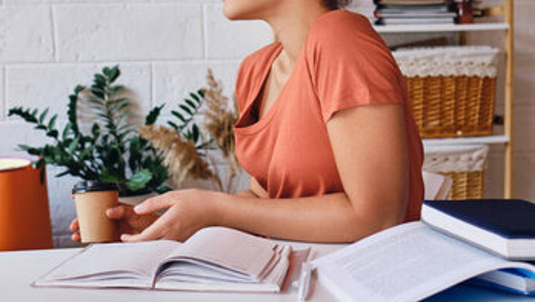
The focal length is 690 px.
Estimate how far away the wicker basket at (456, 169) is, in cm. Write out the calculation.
Opposite edges: (423, 169), (486, 169)
Physical span ~ 22.4 cm
Span in pixels = 486 - 423 = 63 px
Depth = focal length * physical span / span in pixels = 690 * 22.4 / 63 = 245.3 cm
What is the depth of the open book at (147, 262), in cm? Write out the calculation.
Opposite edges: (54, 267), (288, 272)
Physical span ~ 30.4 cm
Span in pixels = sqrt((288 - 54)**2 + (272 - 267)**2) = 234 px
Depth = focal length * physical span / span in pixels = 690 * 30.4 / 234 = 89.6 cm
